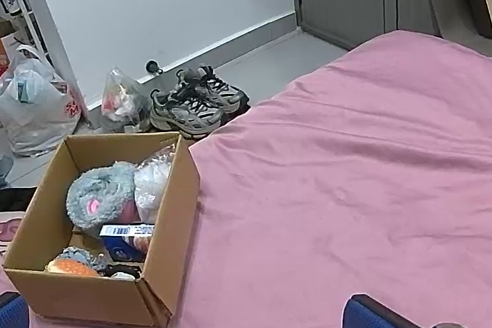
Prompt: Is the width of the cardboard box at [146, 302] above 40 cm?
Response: no

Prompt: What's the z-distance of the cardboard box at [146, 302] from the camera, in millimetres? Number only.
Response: 421

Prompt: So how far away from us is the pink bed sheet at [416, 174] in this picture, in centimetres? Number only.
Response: 51.3

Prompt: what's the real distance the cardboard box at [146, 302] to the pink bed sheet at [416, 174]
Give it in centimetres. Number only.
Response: 33.1

